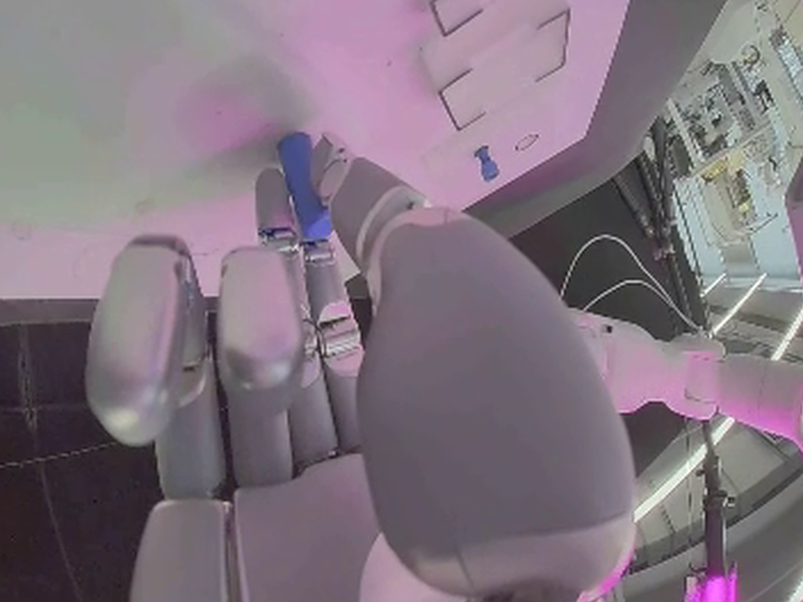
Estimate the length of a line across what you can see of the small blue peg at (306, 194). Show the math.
Physical size ≈ 4.3 cm
Edge pixels: (292, 136), (318, 239)
Size in pixels = √((318 - 292)² + (239 - 136)²) = 106 px
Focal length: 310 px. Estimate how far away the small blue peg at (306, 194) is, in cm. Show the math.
Depth = focal length × physical size / size in pixels = 310 × 4.3 / 106 = 12.6 cm
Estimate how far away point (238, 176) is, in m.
0.149
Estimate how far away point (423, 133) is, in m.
0.187
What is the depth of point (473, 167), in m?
0.262
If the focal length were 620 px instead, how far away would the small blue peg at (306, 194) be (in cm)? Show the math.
Depth = focal length × physical size / size in pixels = 620 × 4.3 / 106 = 25.2 cm
